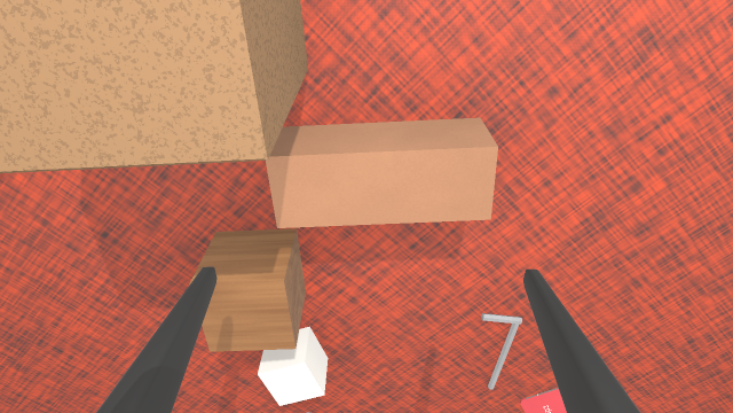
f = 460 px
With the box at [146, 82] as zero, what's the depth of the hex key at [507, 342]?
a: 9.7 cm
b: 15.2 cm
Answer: b
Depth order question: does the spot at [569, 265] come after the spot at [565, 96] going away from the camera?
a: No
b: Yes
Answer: b
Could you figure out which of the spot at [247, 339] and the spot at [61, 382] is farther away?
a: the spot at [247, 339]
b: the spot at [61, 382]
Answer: b
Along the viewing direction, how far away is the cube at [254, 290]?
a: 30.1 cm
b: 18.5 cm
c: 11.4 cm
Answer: b
